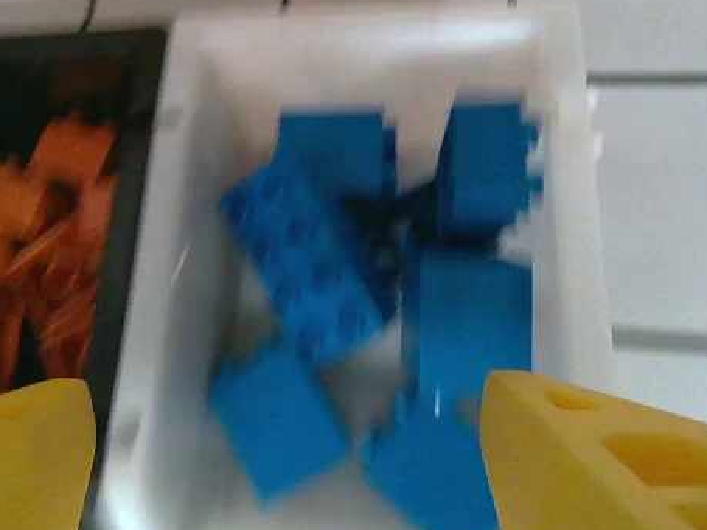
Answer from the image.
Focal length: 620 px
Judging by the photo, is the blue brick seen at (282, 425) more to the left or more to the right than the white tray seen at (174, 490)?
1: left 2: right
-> 2
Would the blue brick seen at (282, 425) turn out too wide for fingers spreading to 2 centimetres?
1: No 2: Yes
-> 2
